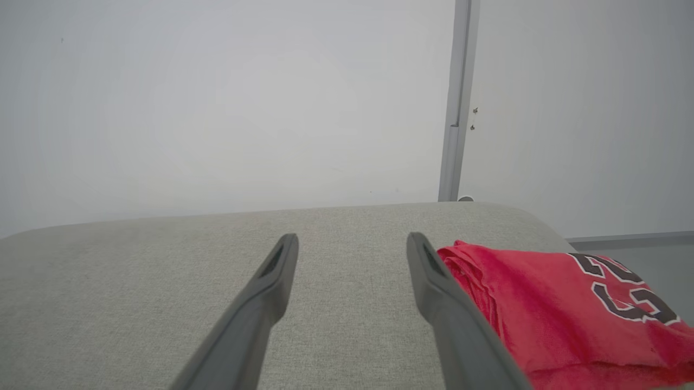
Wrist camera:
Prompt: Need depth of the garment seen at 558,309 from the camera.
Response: It's 210 millimetres away.

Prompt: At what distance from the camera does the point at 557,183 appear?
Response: Somewhere near 716 millimetres.

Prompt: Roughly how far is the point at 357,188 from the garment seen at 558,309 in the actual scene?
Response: They're about 485 millimetres apart.

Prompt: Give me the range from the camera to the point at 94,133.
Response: The point at 94,133 sits about 581 millimetres away.

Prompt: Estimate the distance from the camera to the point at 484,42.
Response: Depth: 558 millimetres.

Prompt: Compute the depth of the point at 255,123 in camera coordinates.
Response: 585 millimetres from the camera.

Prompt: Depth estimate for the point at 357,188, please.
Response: Depth: 660 millimetres.

